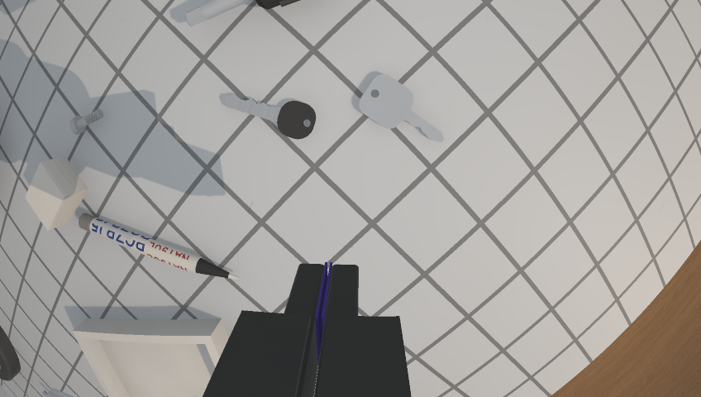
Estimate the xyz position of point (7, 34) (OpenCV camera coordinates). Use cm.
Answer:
(-27.0, -12.9, 15.8)

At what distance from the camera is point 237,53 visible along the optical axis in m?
0.165

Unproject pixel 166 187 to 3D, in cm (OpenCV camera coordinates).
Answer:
(-10.6, -0.6, 18.3)

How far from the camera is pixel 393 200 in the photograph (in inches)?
7.11

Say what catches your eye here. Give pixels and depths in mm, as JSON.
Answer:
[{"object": "block", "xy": [55, 192], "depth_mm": 161}, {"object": "bolt", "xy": [82, 122], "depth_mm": 166}, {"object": "pen", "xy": [151, 247], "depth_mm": 181}, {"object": "key", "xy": [393, 107], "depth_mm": 166}]

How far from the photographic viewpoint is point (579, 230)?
18.2 cm

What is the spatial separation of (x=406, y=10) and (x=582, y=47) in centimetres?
10.4

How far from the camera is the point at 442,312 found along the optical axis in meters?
0.196

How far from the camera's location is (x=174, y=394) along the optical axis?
21.9cm

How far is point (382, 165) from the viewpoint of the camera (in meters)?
0.177

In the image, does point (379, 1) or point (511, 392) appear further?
point (511, 392)

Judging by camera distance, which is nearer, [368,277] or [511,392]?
[368,277]

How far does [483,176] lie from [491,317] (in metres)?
0.089

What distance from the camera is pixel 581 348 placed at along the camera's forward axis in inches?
7.98

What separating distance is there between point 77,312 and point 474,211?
29.8cm

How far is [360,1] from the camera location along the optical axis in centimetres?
15.7

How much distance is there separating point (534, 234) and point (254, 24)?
192 mm
